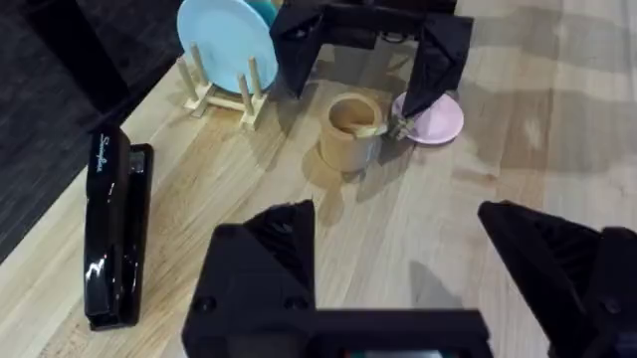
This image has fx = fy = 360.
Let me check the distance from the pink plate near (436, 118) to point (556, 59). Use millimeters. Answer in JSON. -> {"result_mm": 205}
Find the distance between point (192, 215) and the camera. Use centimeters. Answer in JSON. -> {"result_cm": 35.5}
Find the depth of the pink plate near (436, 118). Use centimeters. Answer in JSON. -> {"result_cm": 41.0}
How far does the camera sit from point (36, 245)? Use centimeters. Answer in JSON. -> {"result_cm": 33.9}
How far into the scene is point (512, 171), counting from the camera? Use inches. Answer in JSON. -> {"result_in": 15.0}
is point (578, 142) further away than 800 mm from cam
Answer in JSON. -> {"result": false}
